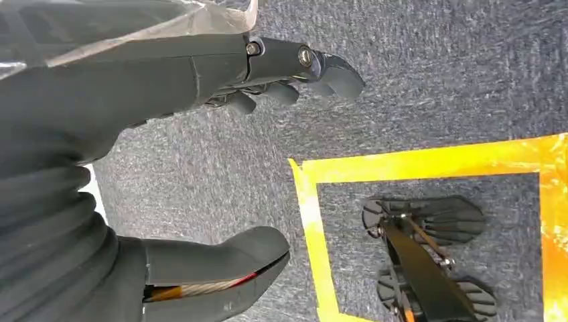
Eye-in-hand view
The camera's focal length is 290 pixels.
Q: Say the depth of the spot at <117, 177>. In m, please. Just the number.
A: 1.363
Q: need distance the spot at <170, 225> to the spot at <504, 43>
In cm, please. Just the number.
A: 121.8
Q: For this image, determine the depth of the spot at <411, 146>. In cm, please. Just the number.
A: 62.9
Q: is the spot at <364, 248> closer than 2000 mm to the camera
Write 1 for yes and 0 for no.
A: 1
